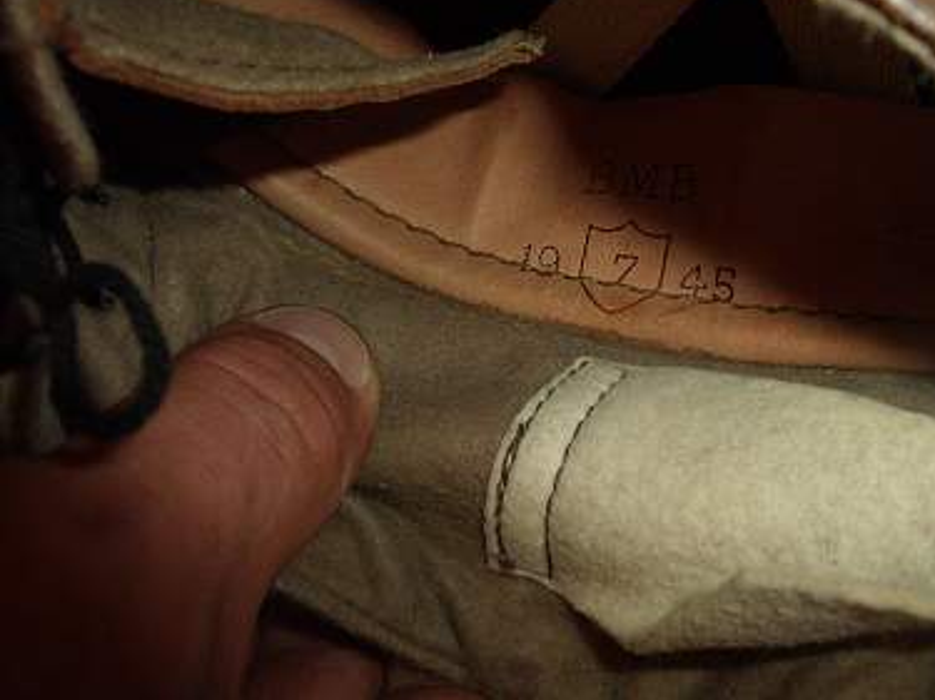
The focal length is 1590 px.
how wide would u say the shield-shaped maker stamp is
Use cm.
1.4 centimetres
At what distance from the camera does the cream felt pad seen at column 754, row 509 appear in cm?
19.1 centimetres
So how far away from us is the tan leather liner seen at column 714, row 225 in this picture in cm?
22.8 centimetres
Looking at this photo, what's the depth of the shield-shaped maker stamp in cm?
22.8 centimetres
